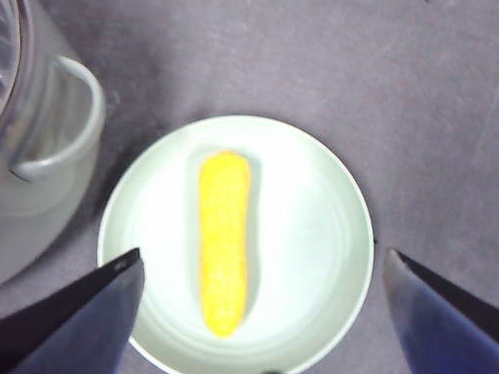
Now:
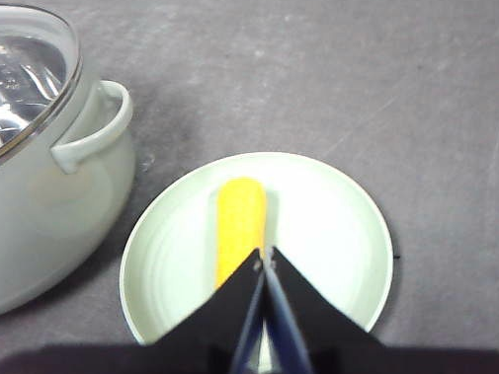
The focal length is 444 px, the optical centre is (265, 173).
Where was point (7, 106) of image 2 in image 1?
out of view
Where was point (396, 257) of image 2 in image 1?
[374, 241]
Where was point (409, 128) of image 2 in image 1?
[405, 86]
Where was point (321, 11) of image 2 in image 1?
out of view
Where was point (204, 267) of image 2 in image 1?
[184, 244]
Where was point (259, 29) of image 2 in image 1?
out of view
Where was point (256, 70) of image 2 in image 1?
out of view
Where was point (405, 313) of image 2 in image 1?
[375, 301]
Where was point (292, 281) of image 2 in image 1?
on the gripper
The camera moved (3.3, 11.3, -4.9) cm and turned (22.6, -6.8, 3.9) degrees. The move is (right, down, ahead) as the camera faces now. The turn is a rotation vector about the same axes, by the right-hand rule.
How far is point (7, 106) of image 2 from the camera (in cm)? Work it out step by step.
In image 1: out of view, so can't triangulate
Depth by eye ~ 41.7 cm
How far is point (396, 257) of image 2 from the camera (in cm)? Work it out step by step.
In image 1: (374, 241)
Lens distortion: small
Without the rotation = (374, 241) rotated by (-22.6, 6.8, -3.9) degrees = (467, 439)
Disparity in y = 439 - 257 = 182 px
Pixels from centre = 439 - 173 = 266 px
Depth = (focal length * move down - pixels from centre * move ahead) / disparity = (444 * 11.3 - 266 * (-4.9)) / 182 = (5017.2 - (-1303.4)) / 182 = 6320.6 / 182 = 34.7 cm
